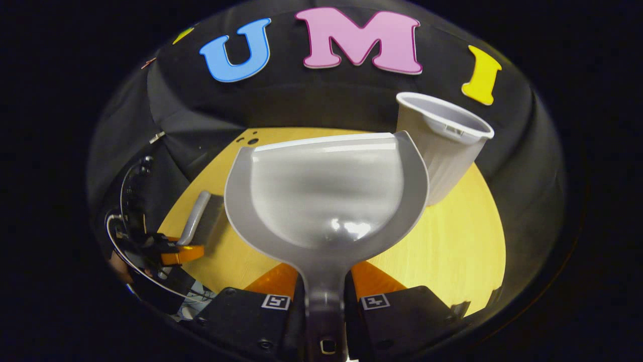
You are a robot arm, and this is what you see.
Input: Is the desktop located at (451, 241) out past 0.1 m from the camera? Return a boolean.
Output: true
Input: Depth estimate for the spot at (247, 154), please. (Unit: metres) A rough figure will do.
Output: I'd say 0.19 m.
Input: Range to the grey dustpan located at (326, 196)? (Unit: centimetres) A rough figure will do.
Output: It's about 17 cm away.
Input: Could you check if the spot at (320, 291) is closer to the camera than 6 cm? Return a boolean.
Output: false
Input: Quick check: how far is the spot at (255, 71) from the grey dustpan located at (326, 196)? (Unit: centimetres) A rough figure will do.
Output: They're about 59 cm apart.
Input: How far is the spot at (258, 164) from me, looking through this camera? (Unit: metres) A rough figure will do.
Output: Roughly 0.19 m from the viewpoint.
